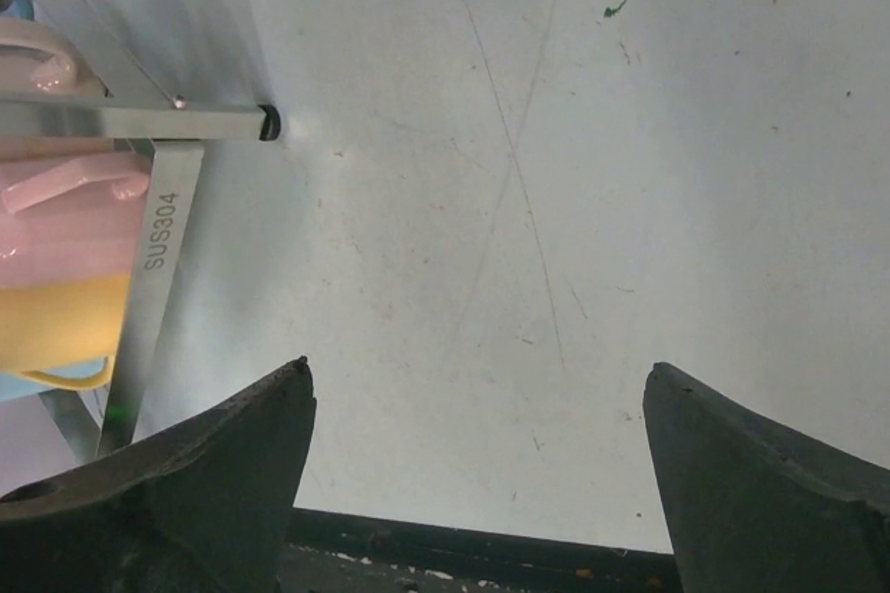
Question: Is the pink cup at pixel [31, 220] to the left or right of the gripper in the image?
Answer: Left.

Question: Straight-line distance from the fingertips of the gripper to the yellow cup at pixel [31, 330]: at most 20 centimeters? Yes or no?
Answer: No.

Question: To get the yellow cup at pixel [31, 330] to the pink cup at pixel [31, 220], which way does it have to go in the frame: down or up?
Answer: Up.

